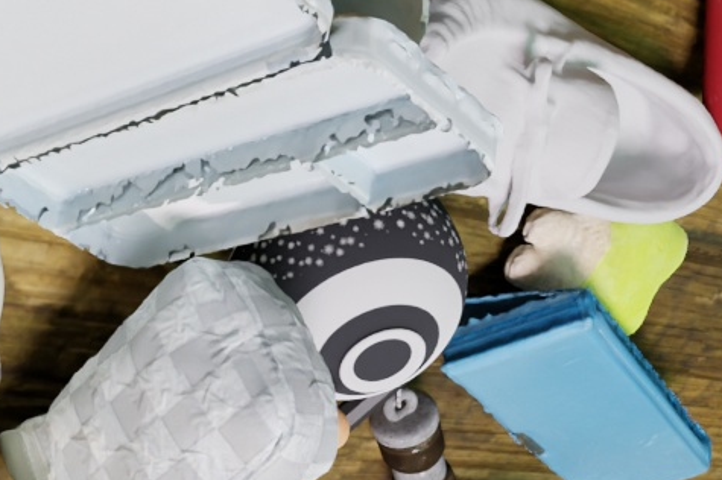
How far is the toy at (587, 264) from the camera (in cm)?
78.1
